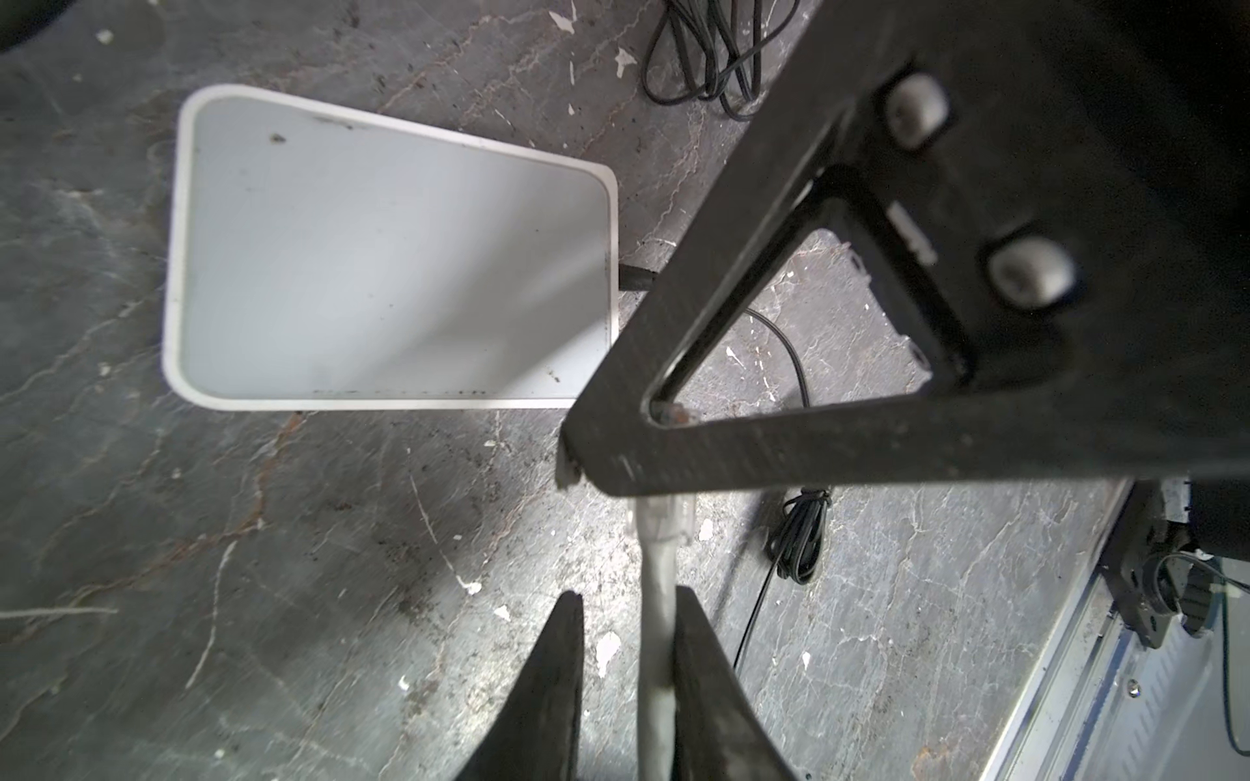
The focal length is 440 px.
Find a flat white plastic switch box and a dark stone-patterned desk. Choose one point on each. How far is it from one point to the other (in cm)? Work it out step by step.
Flat white plastic switch box: pixel (392, 271), depth ≈ 10.9 cm
Dark stone-patterned desk: pixel (202, 541), depth ≈ 10.9 cm
Gap across the image ≈ 7.9 cm
Depth gap = 10.9 - 10.9 = 0.0 cm
Total distance = √(gap across the image² + depth gap²) = √(7.9² + 0.0²) = 7.9 cm
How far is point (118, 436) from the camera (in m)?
0.104
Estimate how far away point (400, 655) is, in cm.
12.4
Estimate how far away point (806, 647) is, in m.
0.182
